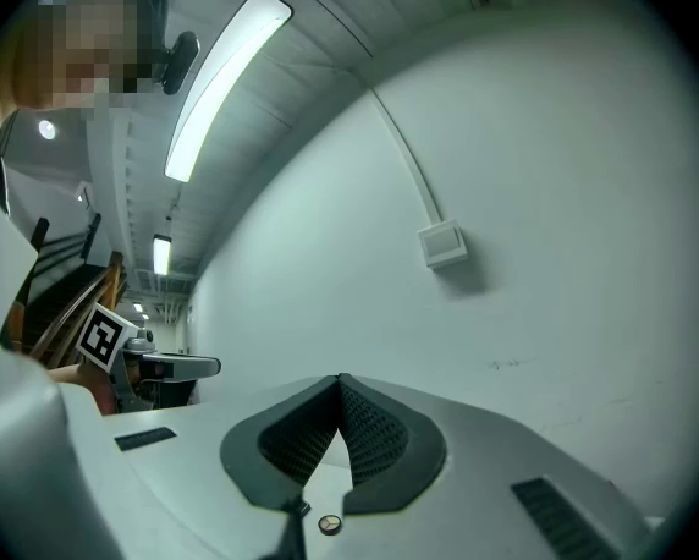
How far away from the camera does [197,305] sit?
2.291m

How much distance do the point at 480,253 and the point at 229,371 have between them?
160.4cm

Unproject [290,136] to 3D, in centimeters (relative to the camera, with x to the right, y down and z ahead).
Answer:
(-39.1, -99.4, 105.5)

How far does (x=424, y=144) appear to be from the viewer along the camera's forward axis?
0.460 meters

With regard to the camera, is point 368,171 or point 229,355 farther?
point 229,355

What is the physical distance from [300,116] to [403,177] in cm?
112.2

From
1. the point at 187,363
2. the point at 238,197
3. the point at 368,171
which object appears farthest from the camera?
the point at 238,197

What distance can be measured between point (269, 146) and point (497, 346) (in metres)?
1.742

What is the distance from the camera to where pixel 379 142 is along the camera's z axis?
1.852 feet

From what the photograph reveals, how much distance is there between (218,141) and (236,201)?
2.083 feet

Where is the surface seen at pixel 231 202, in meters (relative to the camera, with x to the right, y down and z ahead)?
(-1.232, -0.836, 1.659)

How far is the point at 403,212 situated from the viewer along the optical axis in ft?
1.571

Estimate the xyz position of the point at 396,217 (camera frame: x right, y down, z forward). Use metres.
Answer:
(0.130, -0.173, 0.491)

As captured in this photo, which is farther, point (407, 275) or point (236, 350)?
point (236, 350)

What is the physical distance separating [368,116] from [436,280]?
0.709m

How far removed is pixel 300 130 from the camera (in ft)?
3.207

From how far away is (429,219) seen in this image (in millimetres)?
431

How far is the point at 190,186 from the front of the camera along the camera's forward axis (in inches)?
50.83

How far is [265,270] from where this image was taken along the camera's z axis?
0.915 meters

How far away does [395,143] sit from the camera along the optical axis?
0.523 meters

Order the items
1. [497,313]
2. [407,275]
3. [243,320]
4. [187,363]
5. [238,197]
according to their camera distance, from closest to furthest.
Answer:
[187,363] < [497,313] < [407,275] < [243,320] < [238,197]

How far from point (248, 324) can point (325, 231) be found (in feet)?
2.417

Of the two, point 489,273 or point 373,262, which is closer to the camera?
point 489,273
